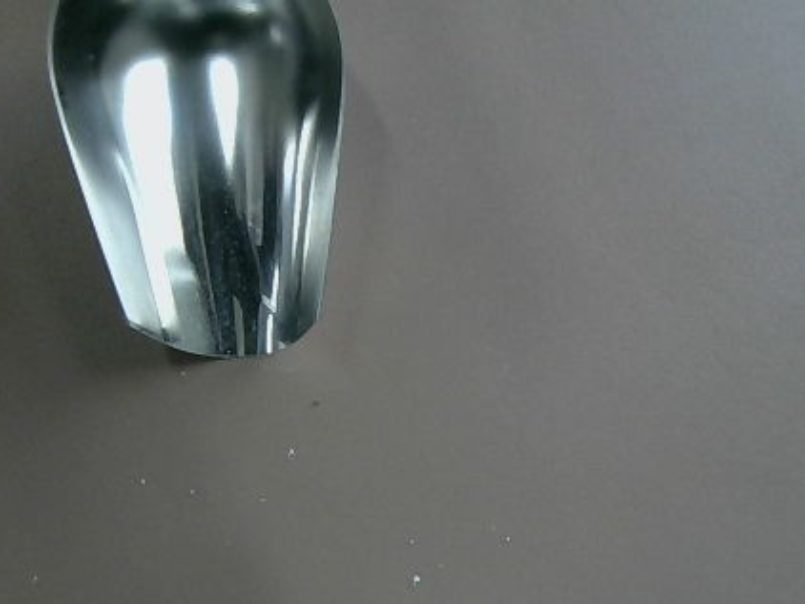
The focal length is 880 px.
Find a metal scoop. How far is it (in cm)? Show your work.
Location: (206, 147)
Endpoints: (69, 148), (338, 148)
Size in pixels = 338 − 69 = 269 px
Real size ≈ 8.9 cm
Depth = focal length × real size ÷ size in pixels = 880 × 8.9 ÷ 269 = 29.1 cm
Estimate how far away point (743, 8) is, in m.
0.335
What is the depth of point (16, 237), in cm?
32.8
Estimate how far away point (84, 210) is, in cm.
32.8
